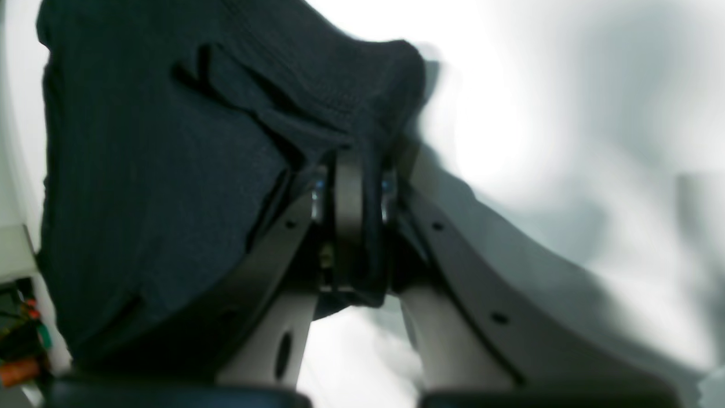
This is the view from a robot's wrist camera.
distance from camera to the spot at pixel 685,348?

approx. 0.085 meters

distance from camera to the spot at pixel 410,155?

approx. 0.121 meters

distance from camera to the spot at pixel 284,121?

approx. 0.145 meters

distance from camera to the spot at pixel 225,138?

approx. 0.175 meters

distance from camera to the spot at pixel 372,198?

approx. 0.095 meters

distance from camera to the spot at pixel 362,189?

approx. 0.095 meters

